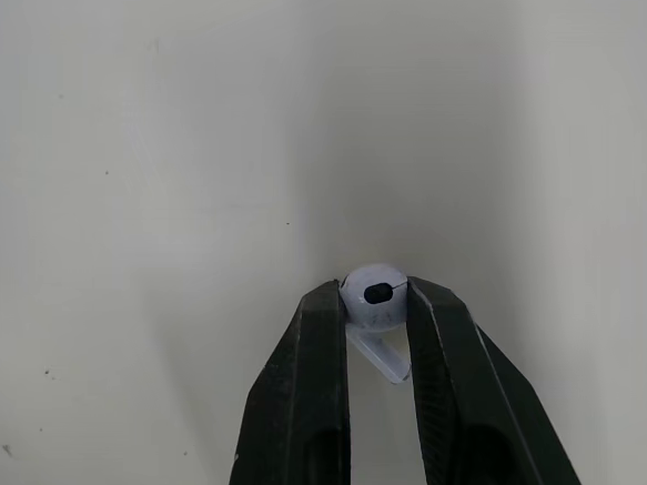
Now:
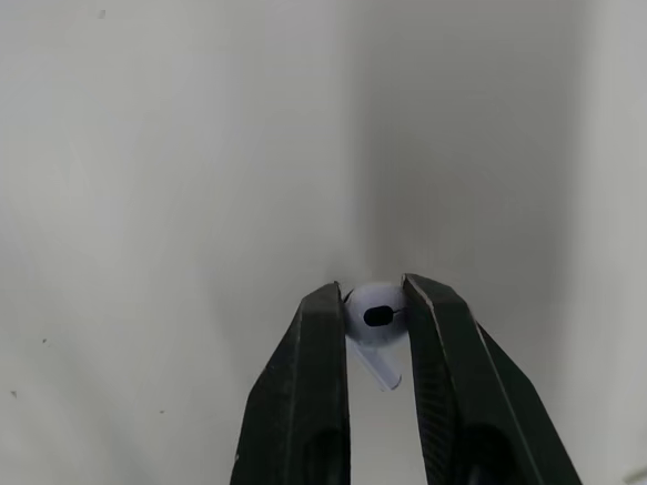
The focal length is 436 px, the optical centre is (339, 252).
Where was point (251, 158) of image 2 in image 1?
[270, 139]
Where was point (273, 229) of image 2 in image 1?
[297, 216]
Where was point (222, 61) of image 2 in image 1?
[236, 39]
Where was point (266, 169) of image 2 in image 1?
[287, 149]
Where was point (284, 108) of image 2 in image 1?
[302, 83]
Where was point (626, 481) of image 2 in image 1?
out of view
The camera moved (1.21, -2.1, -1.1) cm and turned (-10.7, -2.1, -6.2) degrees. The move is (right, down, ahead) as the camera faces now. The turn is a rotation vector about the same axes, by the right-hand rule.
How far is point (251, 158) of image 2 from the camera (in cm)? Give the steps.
Match in image 1: (270, 139)
Lens distortion: small
Without the rotation = (270, 139) rotated by (10.7, 2.1, 6.2) degrees = (300, 41)
Shift in y = 41 - 158 = -117 px
Pixels from centre = 41 - 252 = -211 px
Depth = (focal length * move down - pixels from centre * move ahead) / shift = (436 * (-2.1) - (-211) * (-1.1)) / (-117) = (-915.6 - 232.1) / (-117) = -1147.7 / (-117) = 9.8 cm
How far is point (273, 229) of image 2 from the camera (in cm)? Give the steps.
Match in image 1: (297, 216)
Lens distortion: small
Without the rotation = (297, 216) rotated by (10.7, 2.1, 6.2) degrees = (321, 128)
Shift in y = 128 - 229 = -101 px
Pixels from centre = 128 - 252 = -124 px
Depth = (focal length * move down - pixels from centre * move ahead) / shift = (436 * (-2.1) - (-124) * (-1.1)) / (-101) = (-915.6 - 136.4) / (-101) = -1052 / (-101) = 10.4 cm
